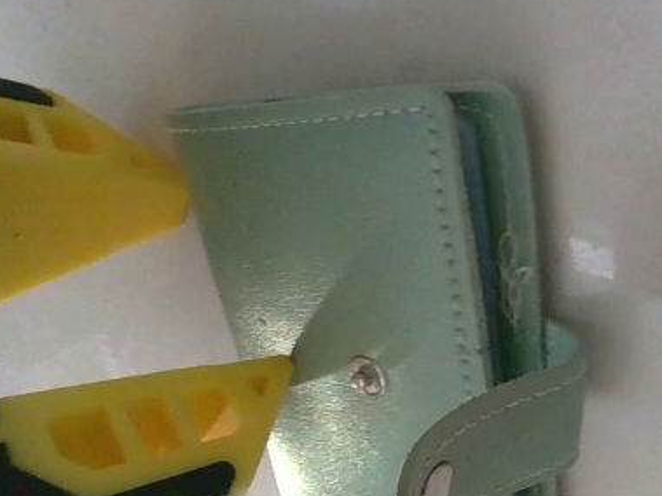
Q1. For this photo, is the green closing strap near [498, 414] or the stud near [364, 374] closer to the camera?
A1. The green closing strap

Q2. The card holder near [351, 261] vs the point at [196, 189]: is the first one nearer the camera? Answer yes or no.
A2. Yes

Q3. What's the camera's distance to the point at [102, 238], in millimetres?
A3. 170 millimetres

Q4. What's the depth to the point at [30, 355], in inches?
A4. 10.8 inches

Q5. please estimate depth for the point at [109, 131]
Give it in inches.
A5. 6.5 inches

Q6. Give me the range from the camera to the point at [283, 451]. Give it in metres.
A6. 0.165 metres

